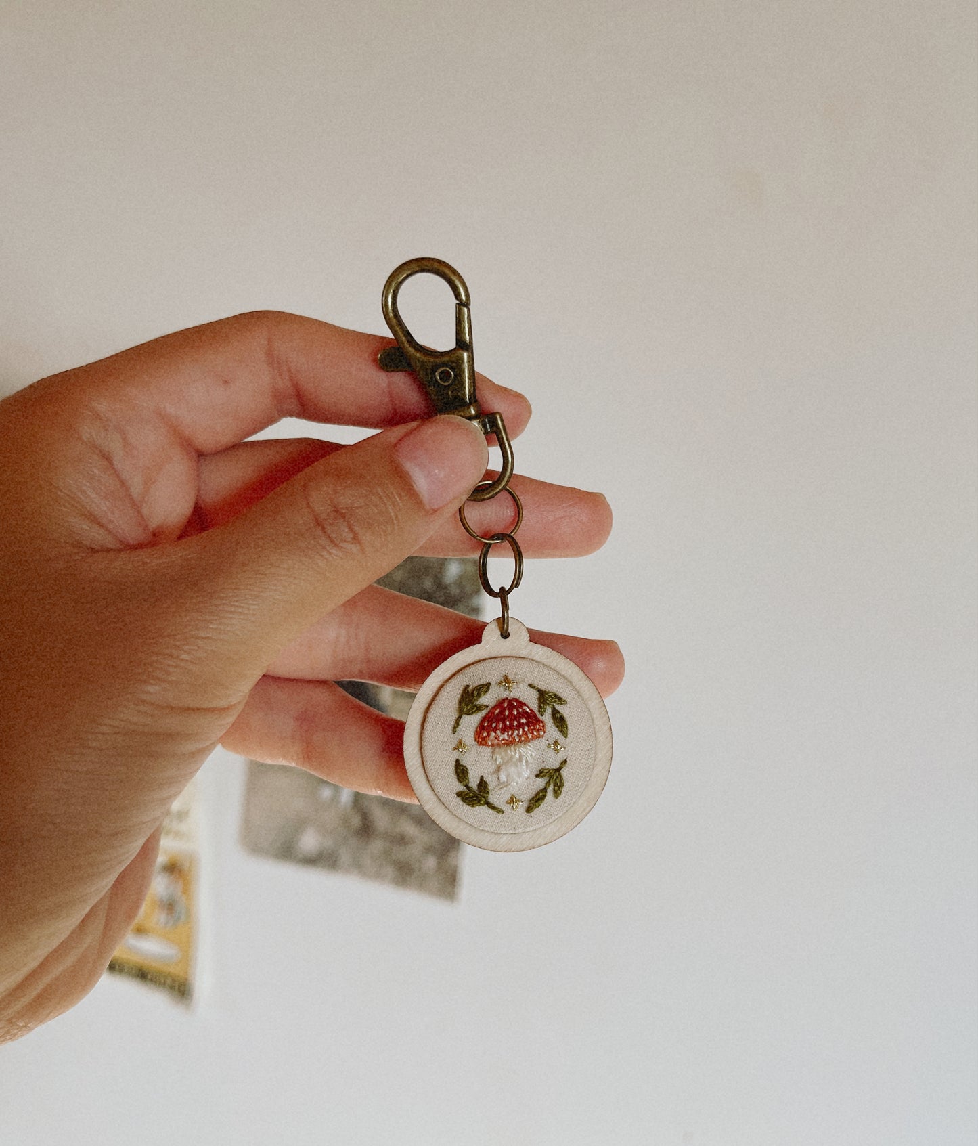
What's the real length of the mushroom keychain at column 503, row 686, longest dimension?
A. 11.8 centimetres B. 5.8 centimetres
A
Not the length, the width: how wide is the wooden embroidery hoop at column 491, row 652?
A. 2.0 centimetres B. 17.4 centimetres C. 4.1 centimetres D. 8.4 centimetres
C
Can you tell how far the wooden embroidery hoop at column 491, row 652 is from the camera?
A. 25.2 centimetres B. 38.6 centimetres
A
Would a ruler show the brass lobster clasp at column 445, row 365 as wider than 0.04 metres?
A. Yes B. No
B
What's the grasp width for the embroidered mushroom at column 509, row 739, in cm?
1.3 centimetres.
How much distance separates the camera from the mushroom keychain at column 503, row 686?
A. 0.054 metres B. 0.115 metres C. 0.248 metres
C
